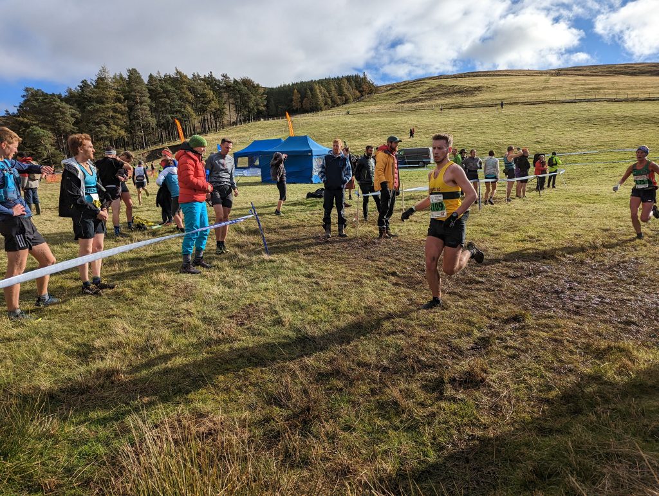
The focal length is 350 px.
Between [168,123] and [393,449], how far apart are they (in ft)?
259

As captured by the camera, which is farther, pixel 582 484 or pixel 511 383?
pixel 511 383

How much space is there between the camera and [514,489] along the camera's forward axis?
1944 millimetres

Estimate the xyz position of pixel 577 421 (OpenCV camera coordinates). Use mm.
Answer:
(1689, 1179, 2375)

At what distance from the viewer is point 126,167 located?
25.2ft

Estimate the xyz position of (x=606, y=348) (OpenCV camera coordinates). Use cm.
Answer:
(263, 95, 331)

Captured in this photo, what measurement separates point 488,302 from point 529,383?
177 cm

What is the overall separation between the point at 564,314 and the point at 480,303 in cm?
93

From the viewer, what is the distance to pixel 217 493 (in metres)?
1.74

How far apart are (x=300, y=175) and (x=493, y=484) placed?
2117 centimetres

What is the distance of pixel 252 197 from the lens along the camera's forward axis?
15.5m

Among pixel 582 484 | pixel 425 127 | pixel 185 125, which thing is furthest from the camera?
pixel 185 125

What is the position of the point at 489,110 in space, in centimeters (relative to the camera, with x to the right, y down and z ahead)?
(2373, -2043, 5175)

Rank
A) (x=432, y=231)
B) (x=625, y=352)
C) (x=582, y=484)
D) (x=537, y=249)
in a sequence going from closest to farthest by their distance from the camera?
(x=582, y=484), (x=625, y=352), (x=432, y=231), (x=537, y=249)

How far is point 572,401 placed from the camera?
262 cm

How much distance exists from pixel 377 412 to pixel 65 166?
475 centimetres

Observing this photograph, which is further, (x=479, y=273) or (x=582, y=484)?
(x=479, y=273)

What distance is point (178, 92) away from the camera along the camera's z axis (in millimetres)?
68750

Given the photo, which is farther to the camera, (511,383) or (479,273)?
(479,273)

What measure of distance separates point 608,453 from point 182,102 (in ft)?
260

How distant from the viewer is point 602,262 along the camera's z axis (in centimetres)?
592

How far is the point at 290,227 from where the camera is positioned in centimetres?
940

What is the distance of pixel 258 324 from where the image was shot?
13.5 feet
